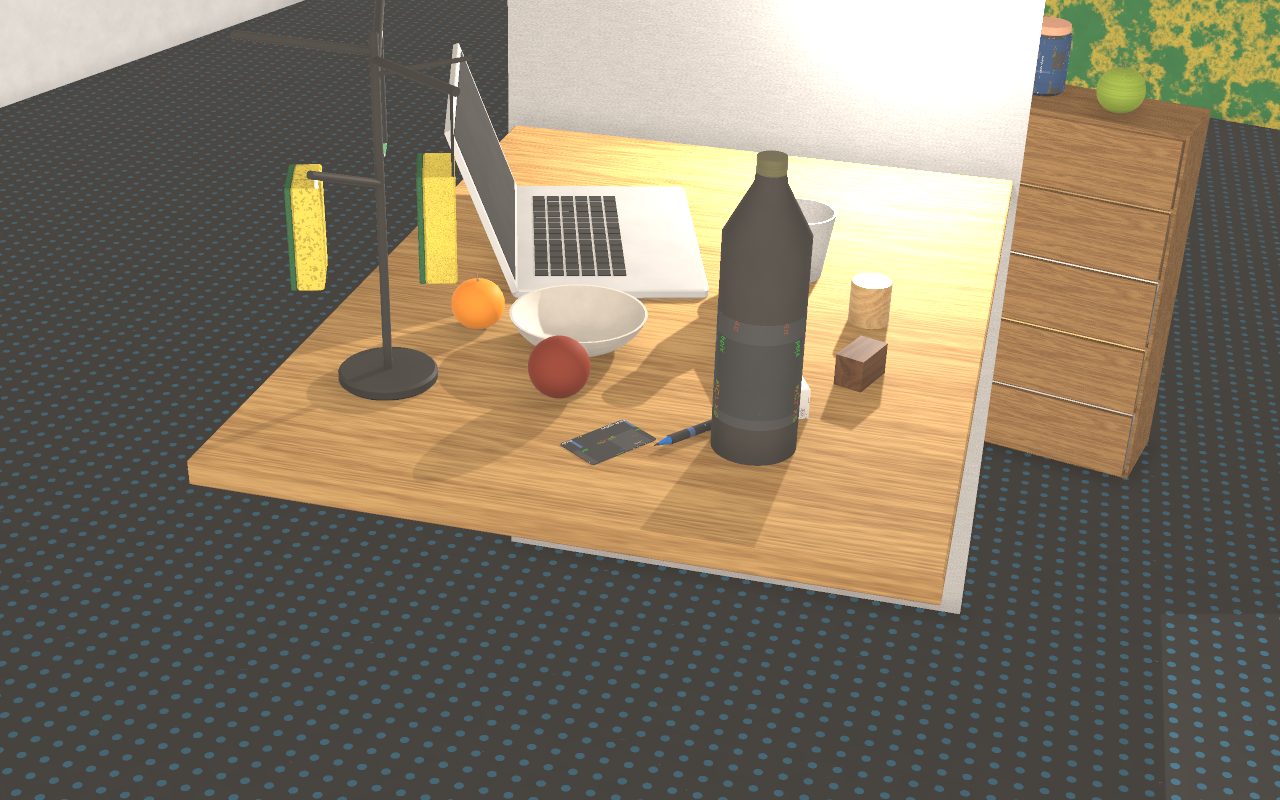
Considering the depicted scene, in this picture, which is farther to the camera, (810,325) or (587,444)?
(810,325)

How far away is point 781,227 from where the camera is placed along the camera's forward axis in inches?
64.05

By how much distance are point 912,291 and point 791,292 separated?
508 millimetres

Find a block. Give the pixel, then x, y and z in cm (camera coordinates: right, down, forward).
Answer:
(860, 363), at (23.8, -3.9, 186.7)

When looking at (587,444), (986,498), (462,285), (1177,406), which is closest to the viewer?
(587,444)

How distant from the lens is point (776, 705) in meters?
2.599

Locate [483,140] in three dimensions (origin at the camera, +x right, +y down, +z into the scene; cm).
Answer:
(-19.8, -32.9, 219.4)

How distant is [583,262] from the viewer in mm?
2140

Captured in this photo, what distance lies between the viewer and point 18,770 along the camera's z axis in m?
2.421

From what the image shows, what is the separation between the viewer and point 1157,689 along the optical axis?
104.73 inches

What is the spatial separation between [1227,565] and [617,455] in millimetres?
1623

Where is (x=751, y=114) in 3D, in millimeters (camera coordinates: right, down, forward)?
(163, -416, 2526)

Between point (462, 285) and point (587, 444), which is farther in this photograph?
point (462, 285)

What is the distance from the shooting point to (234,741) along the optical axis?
2489mm

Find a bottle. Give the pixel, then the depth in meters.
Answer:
[761, 320], 1.659 meters

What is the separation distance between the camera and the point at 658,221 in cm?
226.9

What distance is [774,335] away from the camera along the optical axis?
1668 mm

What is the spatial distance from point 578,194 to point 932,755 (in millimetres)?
954

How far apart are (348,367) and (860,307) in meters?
0.593
